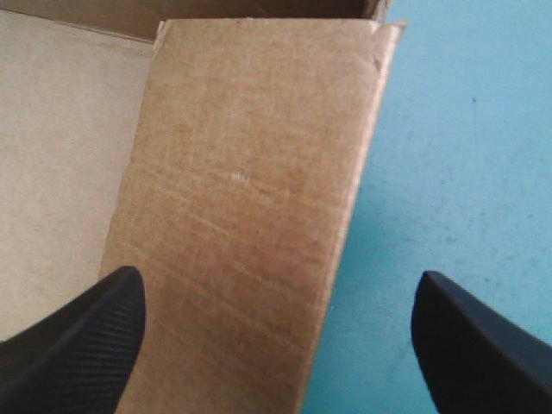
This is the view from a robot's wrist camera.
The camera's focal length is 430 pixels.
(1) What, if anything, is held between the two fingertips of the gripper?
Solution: Nothing clearly gripped
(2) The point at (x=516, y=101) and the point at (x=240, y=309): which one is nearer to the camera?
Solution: The point at (x=240, y=309)
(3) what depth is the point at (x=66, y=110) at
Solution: 23 cm
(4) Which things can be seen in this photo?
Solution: Brown cardboard with a flap, two black gripper fingers, blue surface
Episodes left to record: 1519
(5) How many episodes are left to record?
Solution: 1519 episodes
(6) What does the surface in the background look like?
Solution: It is a plain, teal-blue surface.
